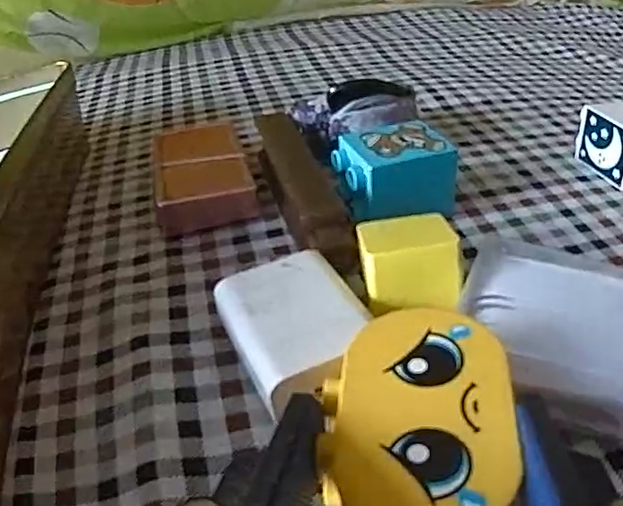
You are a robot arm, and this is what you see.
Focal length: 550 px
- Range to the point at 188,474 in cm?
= 13.3
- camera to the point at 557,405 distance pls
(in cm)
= 12.6
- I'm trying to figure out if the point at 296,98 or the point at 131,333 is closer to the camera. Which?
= point at 131,333
